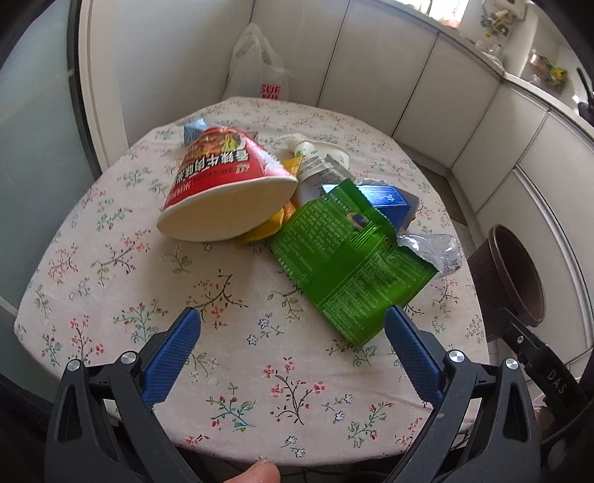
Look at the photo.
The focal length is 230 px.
nearer to lens (the spot at (192, 254) / the spot at (427, 382)) = The spot at (427, 382)
greater camera distance (the spot at (358, 76), the spot at (191, 244)) = The spot at (358, 76)
depth order the spot at (247, 393) vs the spot at (131, 275) - farther = The spot at (131, 275)
the spot at (350, 216) depth estimate = 0.194 metres
range the spot at (191, 244) to the spot at (350, 216) = 0.154 metres
